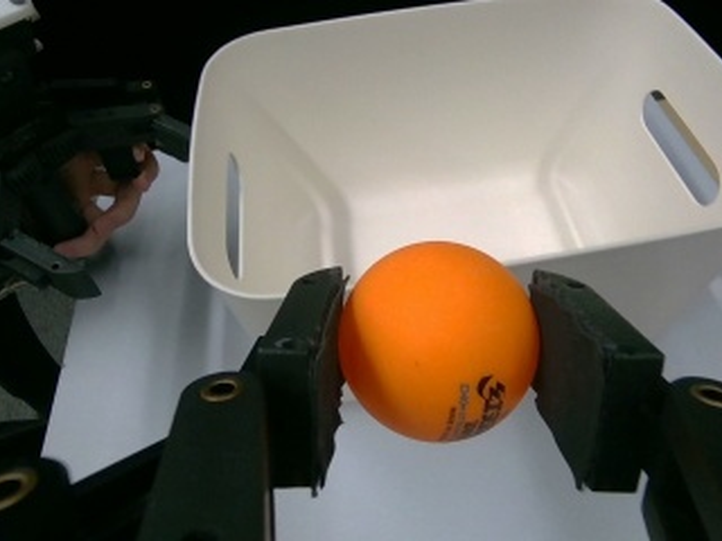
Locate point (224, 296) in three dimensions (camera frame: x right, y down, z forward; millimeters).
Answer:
(-52, 10, 190)

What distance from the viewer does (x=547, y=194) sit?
38.0 cm

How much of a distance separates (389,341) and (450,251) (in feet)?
0.062

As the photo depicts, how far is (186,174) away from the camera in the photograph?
17.14 inches

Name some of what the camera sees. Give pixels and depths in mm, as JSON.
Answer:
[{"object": "ball", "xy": [438, 339], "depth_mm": 70}, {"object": "bin", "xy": [384, 80], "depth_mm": 314}]

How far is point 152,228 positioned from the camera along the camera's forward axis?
405 mm

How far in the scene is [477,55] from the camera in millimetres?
308

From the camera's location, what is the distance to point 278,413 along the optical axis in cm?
6.5

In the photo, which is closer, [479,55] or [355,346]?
[355,346]

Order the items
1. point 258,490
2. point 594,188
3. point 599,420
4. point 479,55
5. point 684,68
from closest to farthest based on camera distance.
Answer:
point 258,490 → point 599,420 → point 684,68 → point 479,55 → point 594,188

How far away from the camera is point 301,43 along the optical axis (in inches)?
11.27

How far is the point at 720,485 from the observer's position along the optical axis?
46mm

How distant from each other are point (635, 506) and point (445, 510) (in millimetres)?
105

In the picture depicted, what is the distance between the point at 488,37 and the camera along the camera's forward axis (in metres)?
0.298

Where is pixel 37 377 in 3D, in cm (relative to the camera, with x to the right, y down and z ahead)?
(-33.3, 11.1, 52.1)

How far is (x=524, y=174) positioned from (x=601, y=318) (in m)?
0.340

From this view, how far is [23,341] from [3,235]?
12.15 inches

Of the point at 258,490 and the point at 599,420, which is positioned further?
the point at 599,420
